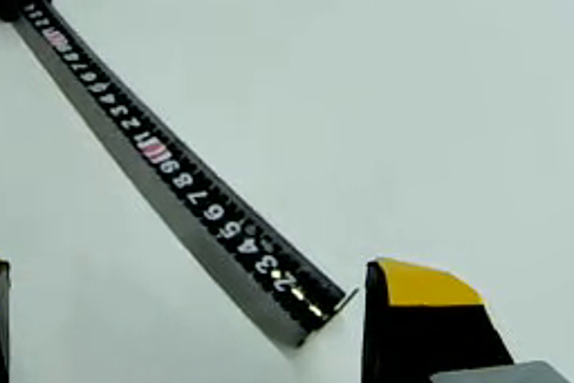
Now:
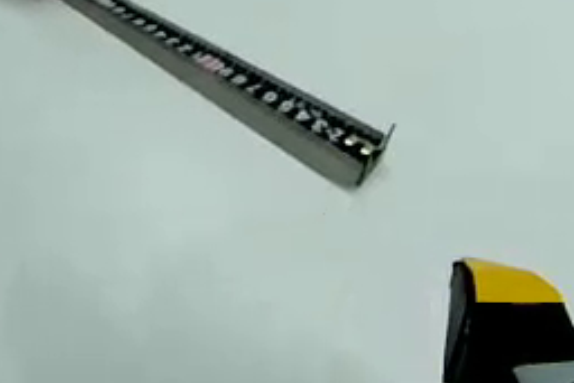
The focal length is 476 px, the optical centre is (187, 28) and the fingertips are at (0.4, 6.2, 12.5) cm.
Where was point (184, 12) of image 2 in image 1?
[154, 54]
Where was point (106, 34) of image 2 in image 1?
[50, 85]
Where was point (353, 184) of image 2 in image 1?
[292, 345]
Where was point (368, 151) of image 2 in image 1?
[320, 311]
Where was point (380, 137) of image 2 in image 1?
[339, 295]
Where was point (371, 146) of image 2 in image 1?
[324, 306]
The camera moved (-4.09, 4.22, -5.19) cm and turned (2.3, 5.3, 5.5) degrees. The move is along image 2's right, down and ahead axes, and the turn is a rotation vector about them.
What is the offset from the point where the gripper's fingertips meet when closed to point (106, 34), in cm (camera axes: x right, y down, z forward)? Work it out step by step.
In image 1: (50, 85)
Lens distortion: small
With the camera's turn undone = (50, 85) rotated by (-2.3, -5.3, -5.5) degrees = (7, 122)
Disparity in x = 7 - 106 = -99 px
Pixels from centre = 7 - 187 = -180 px
Depth = (focal length × move right - pixels from centre × move ahead) / disparity = (476 × (-4.09) - (-180) × (-5.19)) / (-99) = (-1946.84 - 934.2) / (-99) = -2881.04 / (-99) = 29.1 cm
Right of the camera = (x - centre x) × depth / focal length = (106 - 187) × 29.1 / 476 = -5.0 cm
Down from the camera = (y - centre y) × depth / focal length = (34 - 28) × 29.1 / 476 = 0.4 cm
Offset = (right, down, depth) - fingertips = (-5.0, 0.4, 29.1) - (0.4, 6.2, 12.5) = (-5.4, -5.8, 16.6) cm
Between the fingers? no
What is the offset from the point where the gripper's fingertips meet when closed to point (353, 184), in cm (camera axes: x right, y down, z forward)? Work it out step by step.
In image 1: (292, 345)
Lens distortion: too large to triangulate
Estimated depth ≈ 19.4 cm
Right of the camera ≈ 7.3 cm
Down from the camera ≈ 6.9 cm
Offset = (right, down, depth) - fingertips = (7.3, 6.9, 19.4) - (0.4, 6.2, 12.5) = (6.9, 0.7, 6.9) cm
Between the fingers? no
